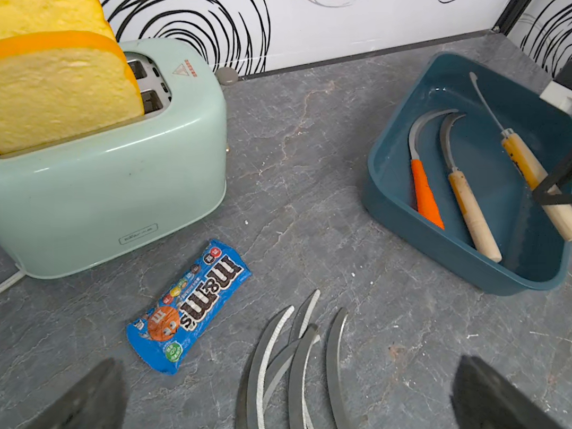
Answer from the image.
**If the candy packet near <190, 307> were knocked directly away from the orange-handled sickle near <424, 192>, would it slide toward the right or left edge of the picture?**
Left.

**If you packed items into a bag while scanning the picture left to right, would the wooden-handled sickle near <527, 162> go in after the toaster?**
Yes.

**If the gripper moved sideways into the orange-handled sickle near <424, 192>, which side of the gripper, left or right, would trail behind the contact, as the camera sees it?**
Left.

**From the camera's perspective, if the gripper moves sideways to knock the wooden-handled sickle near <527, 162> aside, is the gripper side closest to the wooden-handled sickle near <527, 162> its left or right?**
Right.

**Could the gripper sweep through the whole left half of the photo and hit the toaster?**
Yes.

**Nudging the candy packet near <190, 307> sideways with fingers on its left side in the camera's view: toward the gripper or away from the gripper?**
Toward the gripper.

